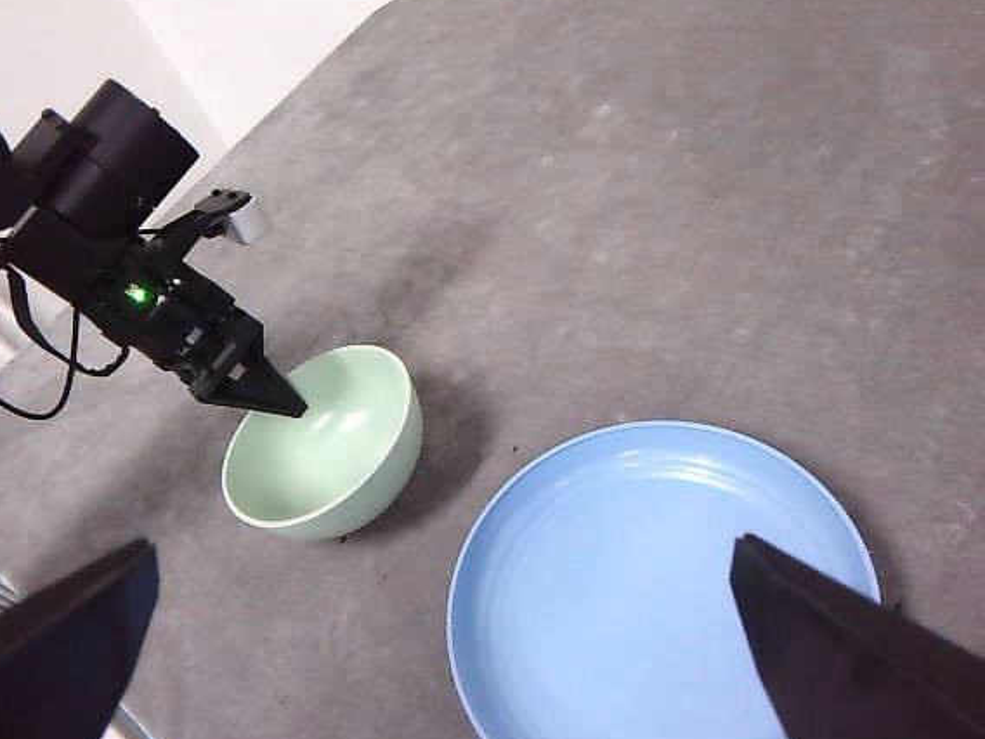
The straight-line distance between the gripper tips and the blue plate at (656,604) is 30 cm.
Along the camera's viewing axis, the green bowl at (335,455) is 53 cm out.
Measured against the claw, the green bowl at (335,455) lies left.
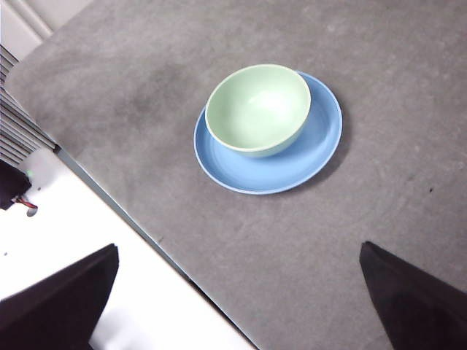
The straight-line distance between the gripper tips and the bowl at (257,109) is 37 cm.
